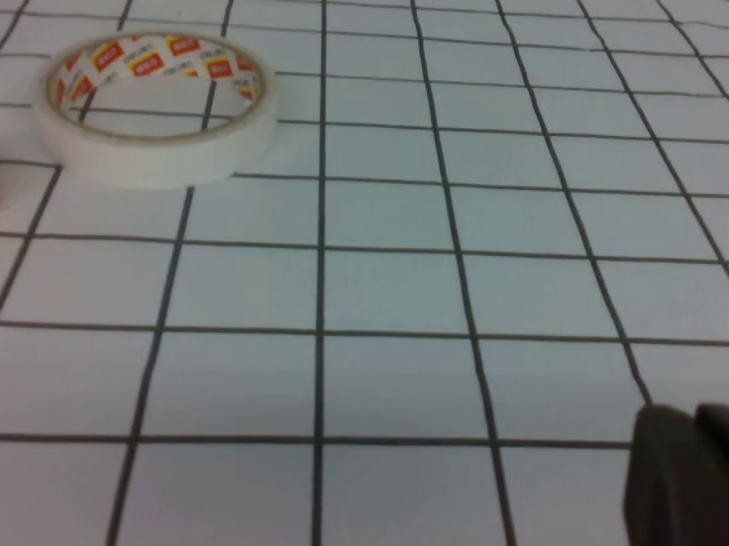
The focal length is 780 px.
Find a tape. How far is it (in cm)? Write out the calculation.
Pixel: (127, 161)
Edge pixels: (34, 110), (275, 110)
Apparent span = 275 - 34 = 241 px
Physical span ≈ 8.9 cm
Distance from the camera = focal length × physical span / apparent span = 780 × 8.9 / 241 = 28.8 cm
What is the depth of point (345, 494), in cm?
20.5
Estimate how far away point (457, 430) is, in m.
0.22
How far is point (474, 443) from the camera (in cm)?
22.2
